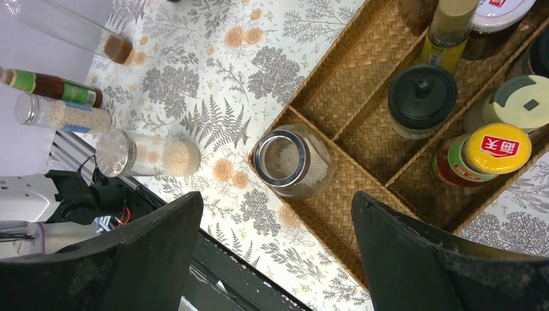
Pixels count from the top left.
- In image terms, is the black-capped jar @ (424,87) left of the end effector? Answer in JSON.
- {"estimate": false}
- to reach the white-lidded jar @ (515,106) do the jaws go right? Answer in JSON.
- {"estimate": true}
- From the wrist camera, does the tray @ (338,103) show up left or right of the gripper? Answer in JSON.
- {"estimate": "right"}
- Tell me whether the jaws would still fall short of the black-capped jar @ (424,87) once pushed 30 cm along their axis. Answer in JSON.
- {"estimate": false}
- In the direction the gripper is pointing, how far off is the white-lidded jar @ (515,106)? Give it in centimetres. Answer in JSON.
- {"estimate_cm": 10.7}
